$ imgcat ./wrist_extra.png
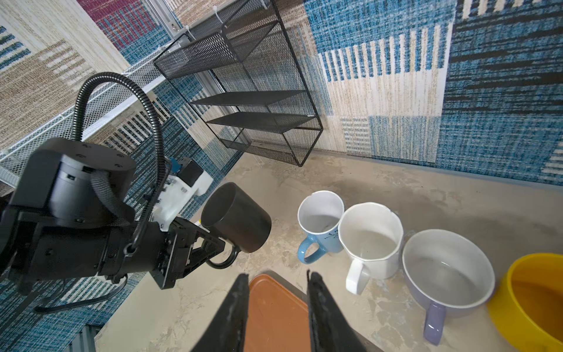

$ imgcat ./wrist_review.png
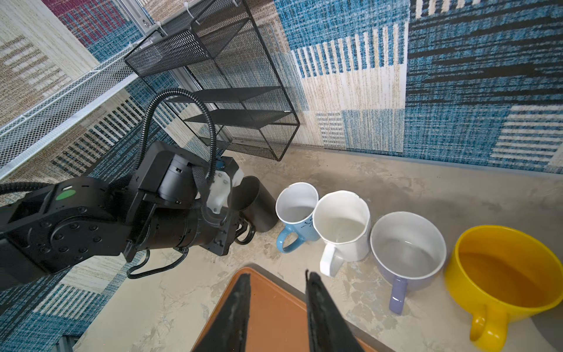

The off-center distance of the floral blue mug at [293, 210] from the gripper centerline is 3.6 cm to the right.
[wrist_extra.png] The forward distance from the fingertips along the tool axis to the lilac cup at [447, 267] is 14.5 cm.
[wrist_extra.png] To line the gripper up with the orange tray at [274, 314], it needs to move 0.3 cm to the left.
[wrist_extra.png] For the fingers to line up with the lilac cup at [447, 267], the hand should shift 26.2 cm to the right.
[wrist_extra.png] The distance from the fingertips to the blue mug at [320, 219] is 31.6 cm.
